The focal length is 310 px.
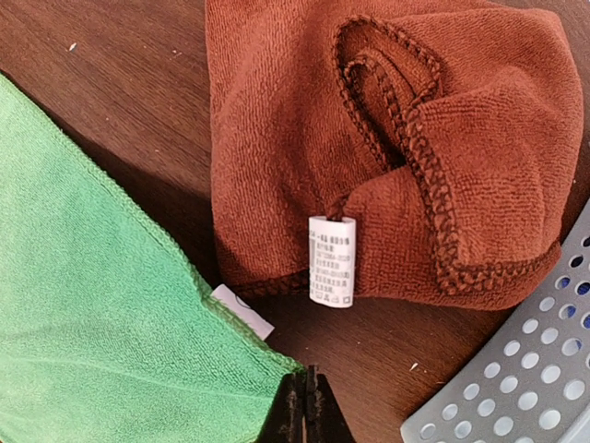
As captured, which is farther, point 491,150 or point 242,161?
point 242,161

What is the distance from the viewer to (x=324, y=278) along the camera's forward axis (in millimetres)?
86

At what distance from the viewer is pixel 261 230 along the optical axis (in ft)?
0.374

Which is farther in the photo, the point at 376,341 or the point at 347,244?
the point at 376,341

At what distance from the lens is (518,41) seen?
3.77 inches

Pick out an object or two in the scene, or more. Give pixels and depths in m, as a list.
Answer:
- perforated basket [516,368]: 0.109 m
- rust-brown towel [387,157]: 0.109 m

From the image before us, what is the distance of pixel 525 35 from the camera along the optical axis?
9.4cm

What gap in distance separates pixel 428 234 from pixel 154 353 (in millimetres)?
140

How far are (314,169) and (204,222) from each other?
57 mm

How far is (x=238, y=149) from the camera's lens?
0.111 metres

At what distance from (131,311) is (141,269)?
0.078 ft

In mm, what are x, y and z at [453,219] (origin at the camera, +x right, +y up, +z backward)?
(37, 0, -68)

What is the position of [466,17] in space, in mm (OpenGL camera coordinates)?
(72, 87, -102)

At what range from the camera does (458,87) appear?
104 mm

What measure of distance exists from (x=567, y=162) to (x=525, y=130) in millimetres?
18

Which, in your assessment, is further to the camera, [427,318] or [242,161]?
[427,318]

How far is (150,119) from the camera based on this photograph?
0.136 metres

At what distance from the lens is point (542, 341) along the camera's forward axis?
10.6 centimetres
